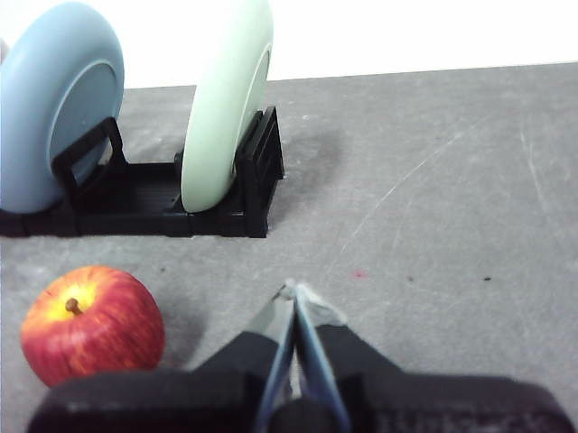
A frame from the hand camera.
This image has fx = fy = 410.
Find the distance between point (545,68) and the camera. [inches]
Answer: ~26.0 in
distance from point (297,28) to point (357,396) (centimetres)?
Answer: ~73.9 cm
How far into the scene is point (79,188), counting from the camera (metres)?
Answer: ~0.395 m
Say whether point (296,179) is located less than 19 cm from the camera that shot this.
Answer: nope
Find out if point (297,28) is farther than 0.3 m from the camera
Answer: yep
